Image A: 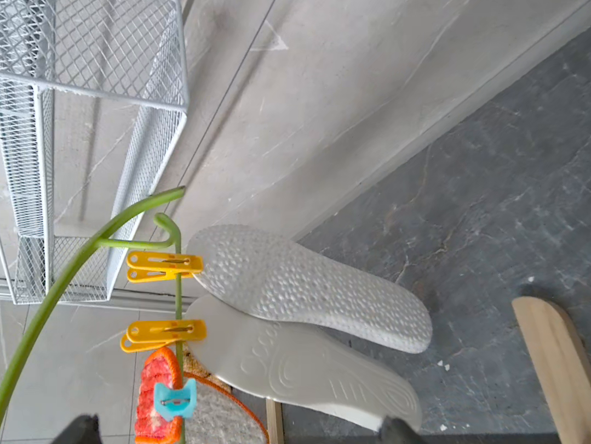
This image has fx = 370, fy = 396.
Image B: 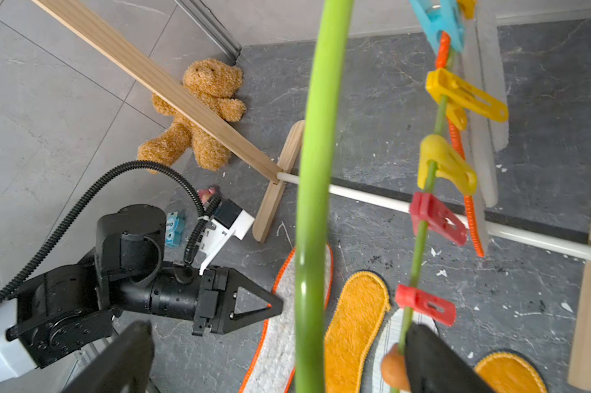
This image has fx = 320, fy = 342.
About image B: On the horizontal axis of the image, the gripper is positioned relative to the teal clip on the left.
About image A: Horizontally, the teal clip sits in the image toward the left.
